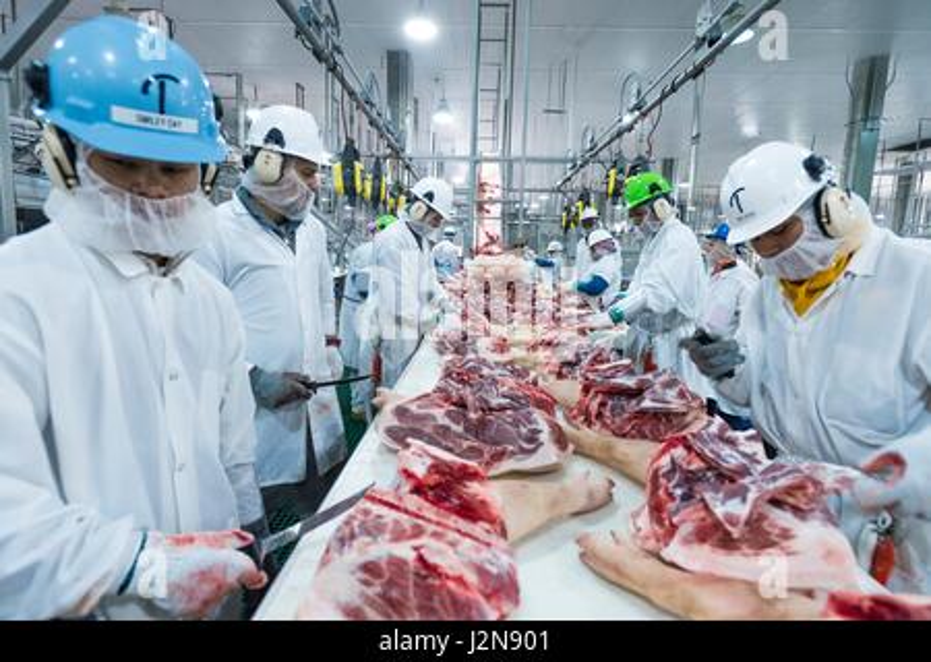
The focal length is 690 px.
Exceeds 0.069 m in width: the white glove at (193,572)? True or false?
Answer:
true
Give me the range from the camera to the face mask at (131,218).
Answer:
approx. 0.941 m
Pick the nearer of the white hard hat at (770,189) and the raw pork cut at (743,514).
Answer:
the raw pork cut
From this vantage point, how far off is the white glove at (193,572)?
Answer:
approx. 0.862 m
